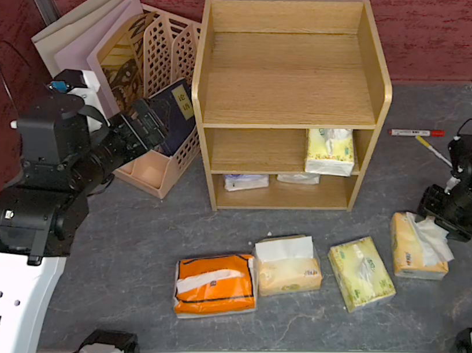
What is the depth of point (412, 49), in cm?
118.4
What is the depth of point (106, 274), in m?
0.878
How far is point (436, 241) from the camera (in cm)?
86.4
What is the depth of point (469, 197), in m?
0.726
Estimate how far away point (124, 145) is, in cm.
56.5
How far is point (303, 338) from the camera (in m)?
0.803
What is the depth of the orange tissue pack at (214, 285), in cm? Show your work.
Endpoints: (172, 287), (255, 283)
True size ≈ 15.6 cm
Apparent size = √((255 − 172)² + (287 − 283)²) = 83 px
Focal length ≈ 420 px
Distance from the camera = focal length × true size ÷ apparent size = 420 × 15.6 ÷ 83 = 78.9 cm
